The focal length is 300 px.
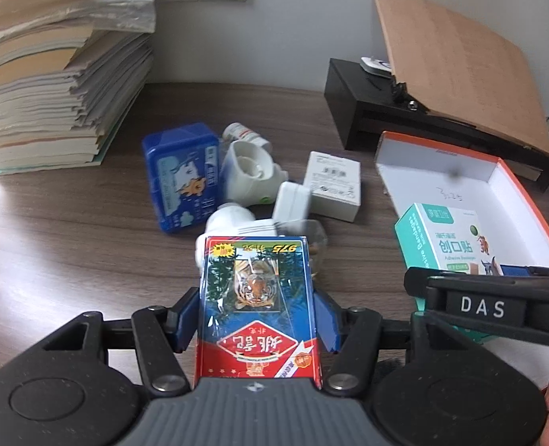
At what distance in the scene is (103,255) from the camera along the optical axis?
9.49 inches

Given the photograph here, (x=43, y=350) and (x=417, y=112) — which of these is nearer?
(x=43, y=350)

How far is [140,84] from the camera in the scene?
454 millimetres

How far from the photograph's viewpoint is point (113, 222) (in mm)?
269

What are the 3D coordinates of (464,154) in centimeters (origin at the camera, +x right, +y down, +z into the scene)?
(28.8, -10.3, 37.1)

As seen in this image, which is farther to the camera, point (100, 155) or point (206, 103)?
point (206, 103)

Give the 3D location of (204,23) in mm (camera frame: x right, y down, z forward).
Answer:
(-120, -361, 434)

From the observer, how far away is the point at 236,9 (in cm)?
41.9

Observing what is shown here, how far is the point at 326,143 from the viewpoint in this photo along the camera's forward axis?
40.3cm

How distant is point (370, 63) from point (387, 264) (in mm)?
330

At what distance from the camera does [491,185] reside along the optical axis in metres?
0.368

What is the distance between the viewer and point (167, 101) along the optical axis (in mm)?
447

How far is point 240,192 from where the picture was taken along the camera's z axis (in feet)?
0.854

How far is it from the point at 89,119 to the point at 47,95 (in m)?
0.062

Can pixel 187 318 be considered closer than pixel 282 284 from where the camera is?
Yes

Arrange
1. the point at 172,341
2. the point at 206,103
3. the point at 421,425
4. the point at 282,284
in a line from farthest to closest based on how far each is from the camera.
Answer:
1. the point at 206,103
2. the point at 282,284
3. the point at 172,341
4. the point at 421,425

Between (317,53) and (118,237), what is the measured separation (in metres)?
0.465

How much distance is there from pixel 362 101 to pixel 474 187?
8.42 inches

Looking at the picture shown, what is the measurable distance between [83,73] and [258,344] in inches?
12.30

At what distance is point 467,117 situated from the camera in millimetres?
350

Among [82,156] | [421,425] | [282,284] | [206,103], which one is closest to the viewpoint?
[421,425]

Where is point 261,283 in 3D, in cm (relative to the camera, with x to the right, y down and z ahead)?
(-0.6, 3.0, 14.3)

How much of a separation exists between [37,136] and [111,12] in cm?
18.7
